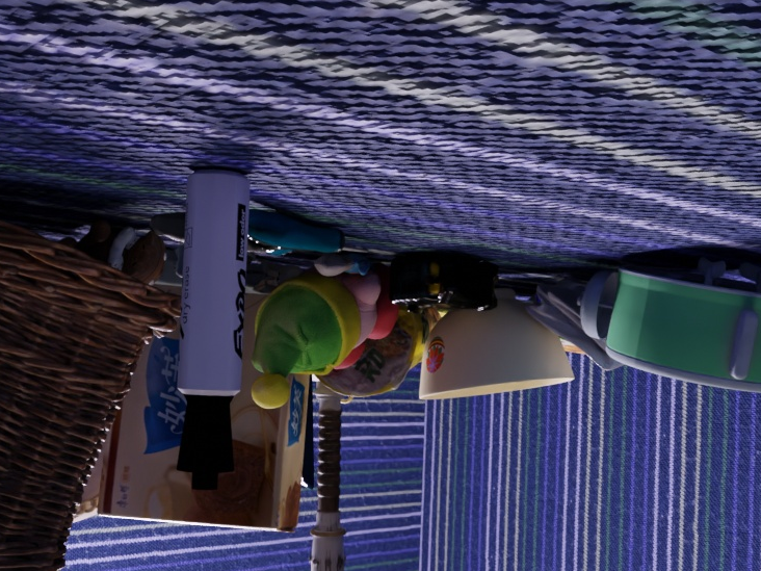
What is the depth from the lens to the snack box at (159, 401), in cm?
77.6
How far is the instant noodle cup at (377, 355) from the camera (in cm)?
77.5
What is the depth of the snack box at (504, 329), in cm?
86.5
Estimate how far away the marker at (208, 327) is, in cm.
38.1
